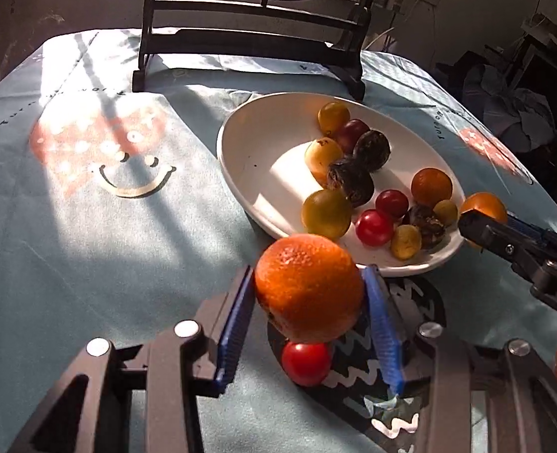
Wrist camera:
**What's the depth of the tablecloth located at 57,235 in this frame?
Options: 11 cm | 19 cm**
19 cm

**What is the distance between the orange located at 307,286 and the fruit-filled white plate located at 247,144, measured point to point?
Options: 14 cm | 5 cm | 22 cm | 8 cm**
22 cm

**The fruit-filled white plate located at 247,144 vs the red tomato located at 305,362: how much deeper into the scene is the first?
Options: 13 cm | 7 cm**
13 cm

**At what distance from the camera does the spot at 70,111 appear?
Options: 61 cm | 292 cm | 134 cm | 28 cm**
28 cm

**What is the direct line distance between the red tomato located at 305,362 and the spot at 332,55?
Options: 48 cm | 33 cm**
48 cm

